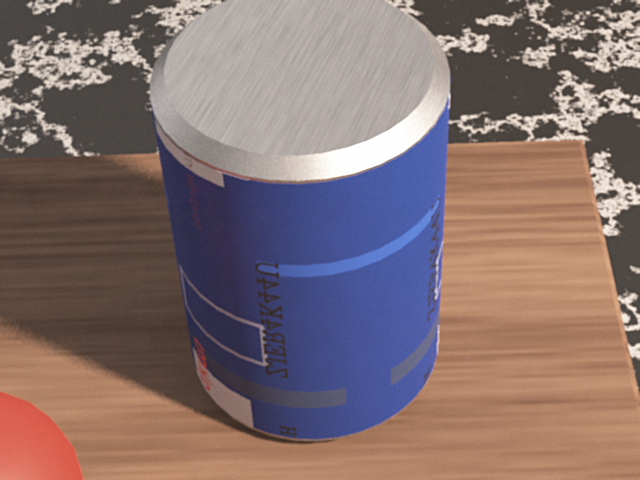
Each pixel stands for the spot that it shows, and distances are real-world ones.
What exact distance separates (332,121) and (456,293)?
0.123 meters

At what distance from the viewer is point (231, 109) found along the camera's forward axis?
0.310 m

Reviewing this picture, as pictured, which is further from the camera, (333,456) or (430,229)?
(333,456)

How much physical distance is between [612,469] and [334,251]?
0.365 ft

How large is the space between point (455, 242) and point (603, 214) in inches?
35.66

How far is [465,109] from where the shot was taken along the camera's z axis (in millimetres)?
1419

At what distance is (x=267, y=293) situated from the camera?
1.078 feet

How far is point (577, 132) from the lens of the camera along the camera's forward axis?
1388 millimetres

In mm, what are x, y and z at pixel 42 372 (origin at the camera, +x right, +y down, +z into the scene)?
(-84, 40, 398)

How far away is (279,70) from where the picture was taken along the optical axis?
32.0cm

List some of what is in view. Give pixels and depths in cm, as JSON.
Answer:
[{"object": "can", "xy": [307, 207], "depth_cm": 30.5}]

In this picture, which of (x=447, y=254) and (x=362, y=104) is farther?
(x=447, y=254)

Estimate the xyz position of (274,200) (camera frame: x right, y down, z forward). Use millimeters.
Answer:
(-10, -9, 304)

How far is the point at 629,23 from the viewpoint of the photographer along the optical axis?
151.3cm

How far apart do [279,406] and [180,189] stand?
0.246 feet

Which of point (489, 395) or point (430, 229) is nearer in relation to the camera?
point (430, 229)

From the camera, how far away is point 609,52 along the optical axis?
147.8cm

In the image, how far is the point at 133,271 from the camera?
42.6cm
